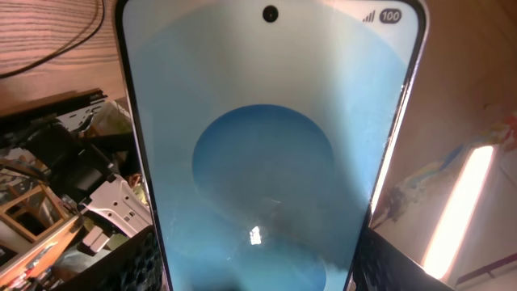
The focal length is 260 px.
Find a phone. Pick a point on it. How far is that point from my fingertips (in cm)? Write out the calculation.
Where the fingertips would meet: at (256, 238), depth ~ 9.5 cm
Phone: at (268, 81), depth ~ 6.6 cm
Ahead = object depth - fingertip depth = 6.6 - 9.5 = -2.9 cm
Right of the fingertips ~ 0.3 cm
Down from the fingertips ~ -5.0 cm
Distance = sqrt(ahead**2 + right**2 + down**2) = sqrt((-2.9)**2 + 0.3**2 + (-5.0)**2) = 5.8 cm
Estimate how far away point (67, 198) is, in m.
0.40
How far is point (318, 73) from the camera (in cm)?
6.4
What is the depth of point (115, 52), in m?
0.47
